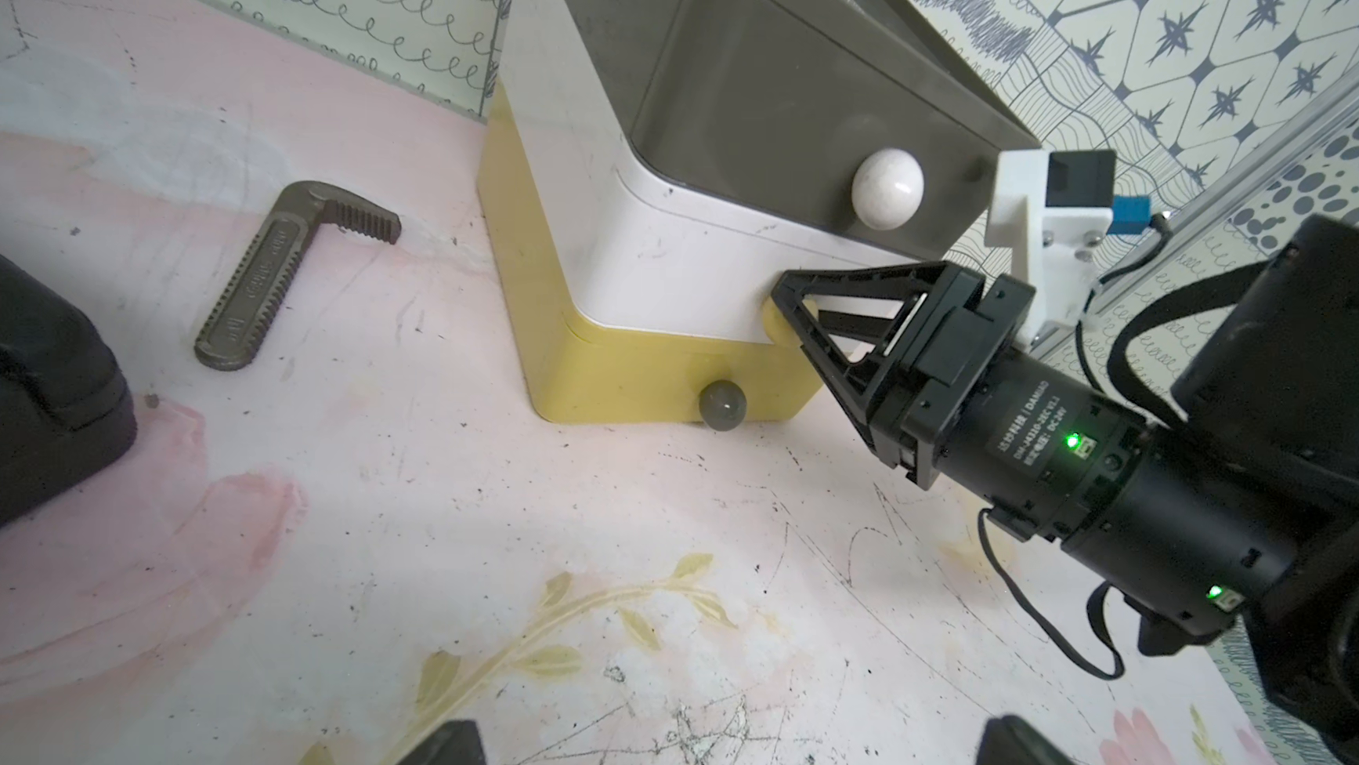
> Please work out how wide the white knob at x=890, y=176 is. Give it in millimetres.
28 mm
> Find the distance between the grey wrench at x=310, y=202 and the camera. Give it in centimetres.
27.3 cm
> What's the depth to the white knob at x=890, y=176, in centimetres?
21.0 cm
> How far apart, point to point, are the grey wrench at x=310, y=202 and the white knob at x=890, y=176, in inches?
11.4 in
